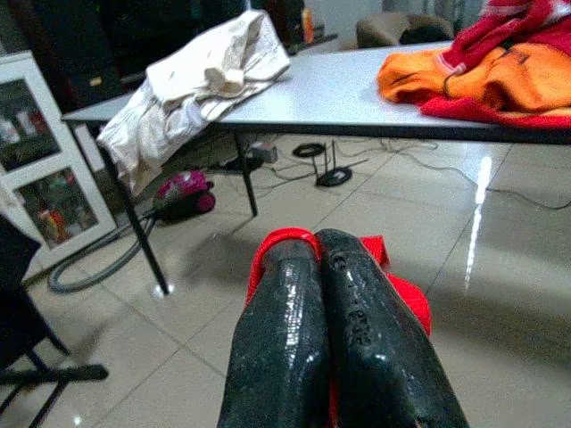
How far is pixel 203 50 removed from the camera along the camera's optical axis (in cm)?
79.1

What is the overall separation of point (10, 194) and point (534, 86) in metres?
1.658

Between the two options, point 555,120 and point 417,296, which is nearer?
point 417,296

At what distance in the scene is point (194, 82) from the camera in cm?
73.9

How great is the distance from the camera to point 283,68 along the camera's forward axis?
85.0cm

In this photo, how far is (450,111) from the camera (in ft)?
1.499

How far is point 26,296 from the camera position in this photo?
0.876 m

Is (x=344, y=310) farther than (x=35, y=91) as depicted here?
No

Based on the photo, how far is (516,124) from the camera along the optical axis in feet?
1.323

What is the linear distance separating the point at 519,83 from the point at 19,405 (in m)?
1.365

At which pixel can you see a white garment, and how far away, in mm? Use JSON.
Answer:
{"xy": [205, 80], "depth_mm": 731}

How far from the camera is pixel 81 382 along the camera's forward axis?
104.3 cm

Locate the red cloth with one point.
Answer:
[401, 293]

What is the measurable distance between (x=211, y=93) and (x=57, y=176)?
1.090 m

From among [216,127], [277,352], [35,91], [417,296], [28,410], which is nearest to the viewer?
[277,352]

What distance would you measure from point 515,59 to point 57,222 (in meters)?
1.664

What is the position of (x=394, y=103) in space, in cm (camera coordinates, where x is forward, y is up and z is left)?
(57.3, 17.0, -17.5)

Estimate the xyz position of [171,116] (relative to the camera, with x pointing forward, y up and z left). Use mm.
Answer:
(717, 188, 226)

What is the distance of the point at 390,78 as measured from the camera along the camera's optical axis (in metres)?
0.581
